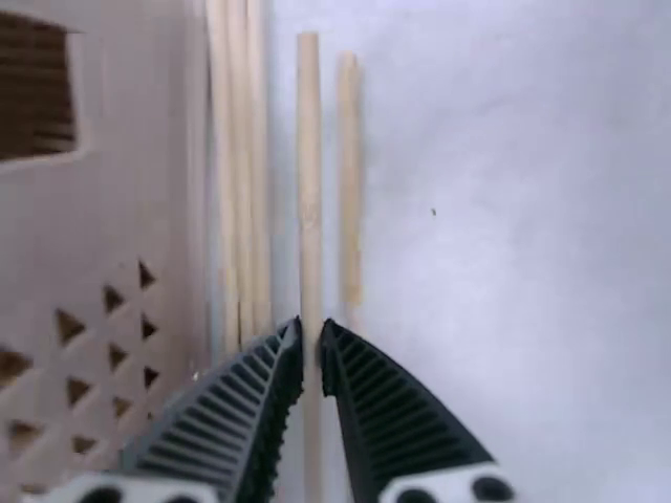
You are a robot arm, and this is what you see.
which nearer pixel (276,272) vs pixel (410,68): pixel (410,68)
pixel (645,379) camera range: 15.1 centimetres
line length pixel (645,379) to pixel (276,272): 12.2 centimetres
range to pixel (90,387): 10.4 centimetres
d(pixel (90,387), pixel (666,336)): 16.1 centimetres
